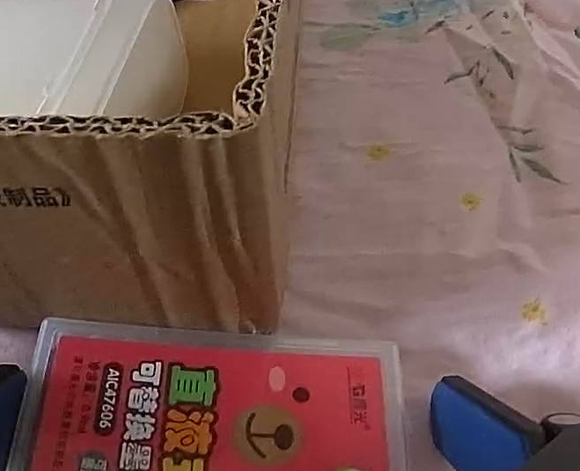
Between the spot at (152,69) and the cardboard box at (79,231), the one more in the foreground is the cardboard box at (79,231).
The camera depth at the flat red case at (205,438) is 12 centimeters.
Of the spot at (160,130) and the spot at (302,407), the one in front from the camera's view is the spot at (160,130).
A string stretched from the cardboard box at (79,231) to the spot at (384,79) would measure 14 centimeters.
Of the spot at (84,466) and the spot at (106,333), the lower depth value goes to the spot at (84,466).
The distance from the camera to the spot at (384,79) is 23 centimeters.
